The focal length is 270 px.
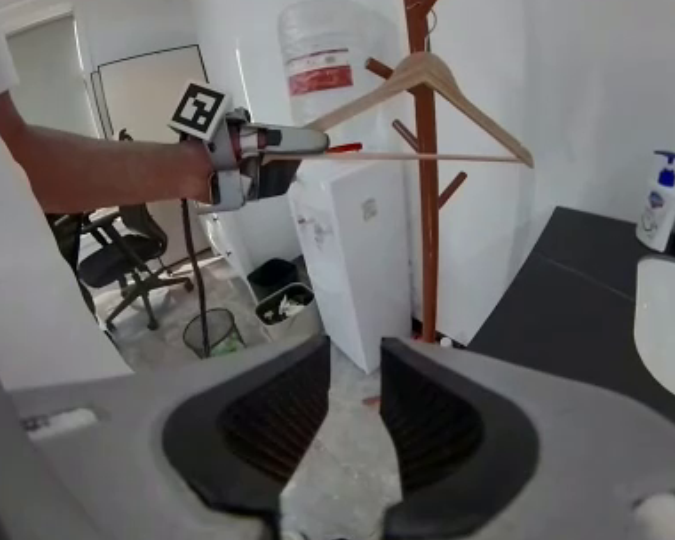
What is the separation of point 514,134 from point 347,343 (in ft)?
3.087

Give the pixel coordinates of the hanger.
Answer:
(428, 93)

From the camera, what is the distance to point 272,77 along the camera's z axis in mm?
1096

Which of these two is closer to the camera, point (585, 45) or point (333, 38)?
point (585, 45)

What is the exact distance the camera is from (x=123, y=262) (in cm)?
136.5

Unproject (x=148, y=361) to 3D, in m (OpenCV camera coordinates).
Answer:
(-1.032, 0.547, 1.350)

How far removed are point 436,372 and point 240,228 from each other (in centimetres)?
134.5

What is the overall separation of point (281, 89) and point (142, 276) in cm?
150.5

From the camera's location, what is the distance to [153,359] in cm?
135.4

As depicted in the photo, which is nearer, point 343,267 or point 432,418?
point 432,418

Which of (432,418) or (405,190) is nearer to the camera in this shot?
(432,418)

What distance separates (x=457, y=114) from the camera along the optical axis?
0.553 metres

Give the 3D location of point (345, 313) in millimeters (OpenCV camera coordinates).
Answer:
(28, 155, 967)

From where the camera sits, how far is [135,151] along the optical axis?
0.794ft

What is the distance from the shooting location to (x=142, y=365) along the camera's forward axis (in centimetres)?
133.5

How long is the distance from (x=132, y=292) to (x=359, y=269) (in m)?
1.606

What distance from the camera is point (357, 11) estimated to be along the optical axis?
1.600 feet

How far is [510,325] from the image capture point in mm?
310
